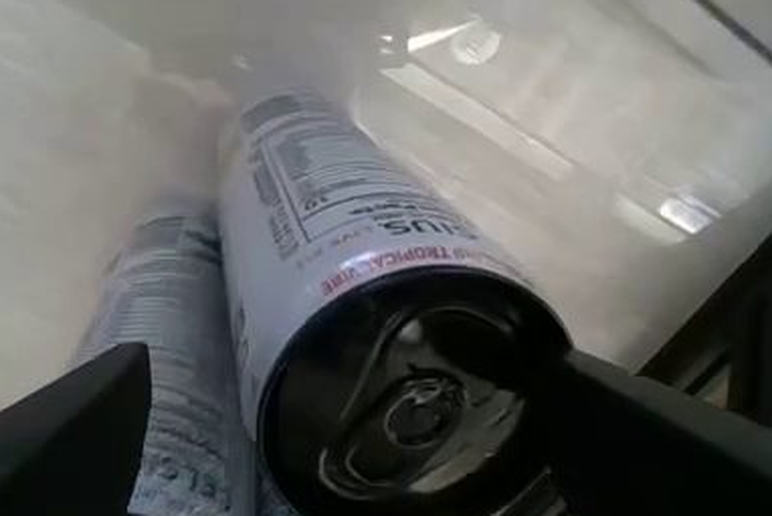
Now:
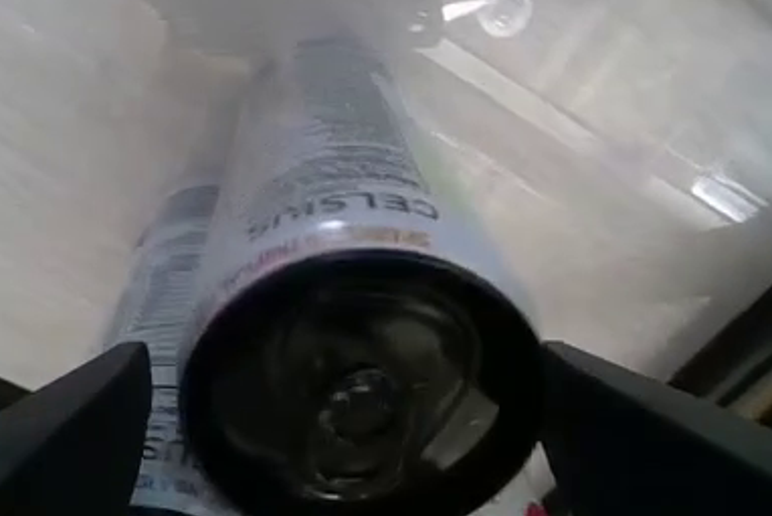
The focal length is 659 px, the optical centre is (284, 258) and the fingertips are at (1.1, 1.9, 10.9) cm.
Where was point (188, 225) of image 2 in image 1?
[156, 253]
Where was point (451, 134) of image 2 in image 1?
[424, 159]
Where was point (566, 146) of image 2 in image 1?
[540, 171]
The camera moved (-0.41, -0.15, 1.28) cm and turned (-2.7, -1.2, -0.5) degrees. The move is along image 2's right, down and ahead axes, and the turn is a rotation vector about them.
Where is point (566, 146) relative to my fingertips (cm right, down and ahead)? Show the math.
Same point in image 1: (540, 171)
Lens distortion: small
Corrected for the turn = (540, 171) rotated by (2.7, 1.2, 0.5) degrees = (559, 141)
Parallax in x = 559 - 566 = -7 px, too small to triangulate
Estimated depth ≈ 24.3 cm
Right of the camera = (x - centre x) × depth / focal length = (566 - 284) × 24.3 / 659 = 10.4 cm
Down from the camera = (y - centre y) × depth / focal length = (146 - 258) × 24.3 / 659 = -4.1 cm
From the fingertips = (right, down, depth) - fingertips = (10.4, -4.1, 24.3) - (1.1, 1.9, 10.9) = (9.3, -6.0, 13.4) cm
Would closing now pinch that exact spot? no
